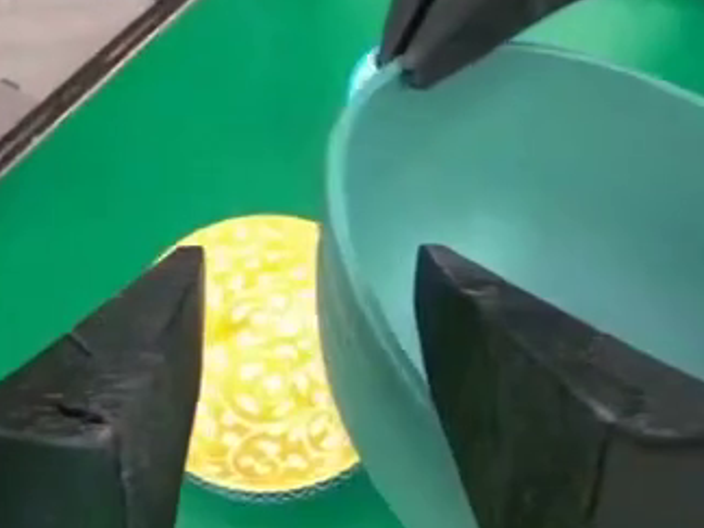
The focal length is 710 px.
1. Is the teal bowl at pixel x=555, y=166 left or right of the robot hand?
right
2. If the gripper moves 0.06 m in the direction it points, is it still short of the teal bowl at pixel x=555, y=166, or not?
Yes.
